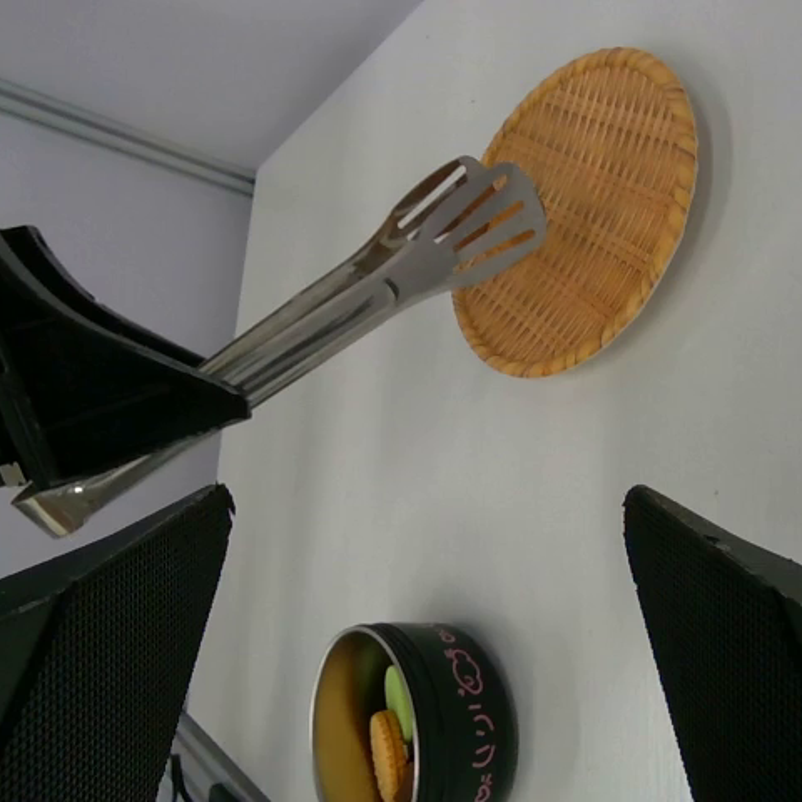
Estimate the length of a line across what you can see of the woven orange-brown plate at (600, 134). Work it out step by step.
True size ≈ 17.2 cm
Edges: (546, 375), (614, 50)
Size in the image = √((614 - 546)² + (375 - 50)²) = 332 px
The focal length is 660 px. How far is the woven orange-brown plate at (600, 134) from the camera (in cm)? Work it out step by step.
Depth = focal length × true size / size in the image = 660 × 17.2 / 332 = 34.2 cm
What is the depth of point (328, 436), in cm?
58.7
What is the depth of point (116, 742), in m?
0.096
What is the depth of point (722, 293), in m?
0.288
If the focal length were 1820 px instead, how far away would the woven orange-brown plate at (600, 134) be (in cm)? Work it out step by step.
Depth = focal length × true size / size in the image = 1820 × 17.2 / 332 = 94.3 cm
